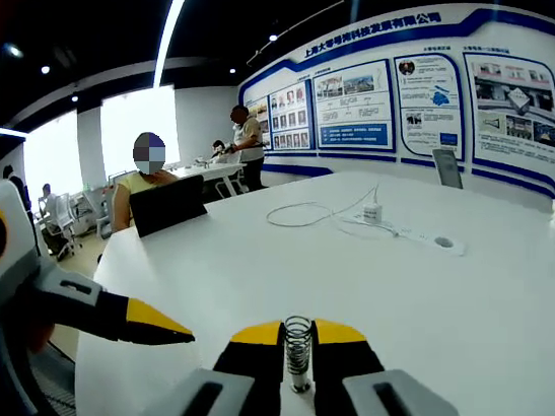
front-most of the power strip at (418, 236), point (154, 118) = power strip at (418, 236)
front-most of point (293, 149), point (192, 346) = point (192, 346)
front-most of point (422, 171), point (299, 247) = point (299, 247)
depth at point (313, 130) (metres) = 2.91
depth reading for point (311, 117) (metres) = 2.85
